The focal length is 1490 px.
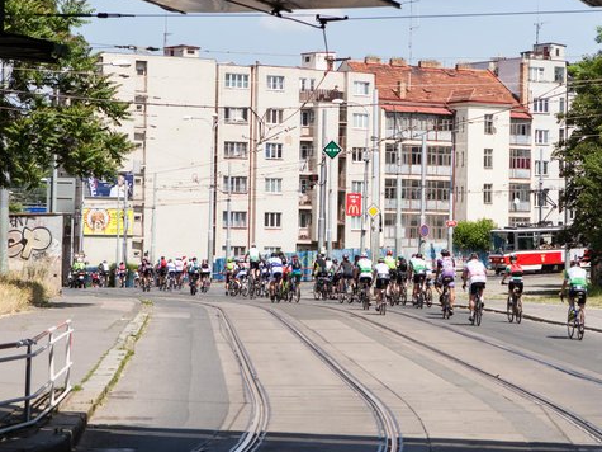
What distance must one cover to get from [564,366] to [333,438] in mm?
10488

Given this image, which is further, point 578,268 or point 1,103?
point 1,103

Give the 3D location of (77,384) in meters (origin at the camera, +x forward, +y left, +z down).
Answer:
(19.94, 2.93, 2.08)

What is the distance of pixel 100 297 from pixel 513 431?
4118cm

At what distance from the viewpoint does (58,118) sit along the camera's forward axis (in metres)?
41.6

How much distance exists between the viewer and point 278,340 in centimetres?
3144

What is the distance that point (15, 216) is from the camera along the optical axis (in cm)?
5856

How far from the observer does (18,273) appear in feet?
156

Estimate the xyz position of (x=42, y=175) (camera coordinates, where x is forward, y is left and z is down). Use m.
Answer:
(43.26, 7.40, -1.45)

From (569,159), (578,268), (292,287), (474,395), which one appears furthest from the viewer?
(569,159)

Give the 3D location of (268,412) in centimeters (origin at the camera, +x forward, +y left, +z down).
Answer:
(1805, 39, 223)

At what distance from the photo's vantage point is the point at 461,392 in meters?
20.3

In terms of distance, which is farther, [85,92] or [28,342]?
[85,92]

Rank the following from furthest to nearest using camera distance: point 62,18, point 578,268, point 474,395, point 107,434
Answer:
point 62,18, point 578,268, point 474,395, point 107,434

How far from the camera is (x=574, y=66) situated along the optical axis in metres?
68.4

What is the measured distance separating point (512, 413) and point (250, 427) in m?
3.34

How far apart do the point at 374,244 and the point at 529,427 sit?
56.9 metres

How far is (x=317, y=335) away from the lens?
3324 centimetres

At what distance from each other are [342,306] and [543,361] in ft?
82.6

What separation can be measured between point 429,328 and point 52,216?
25.1 meters

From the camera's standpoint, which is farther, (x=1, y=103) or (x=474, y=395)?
(x=1, y=103)

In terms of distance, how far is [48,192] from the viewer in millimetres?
68257

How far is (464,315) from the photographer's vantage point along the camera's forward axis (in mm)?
43932
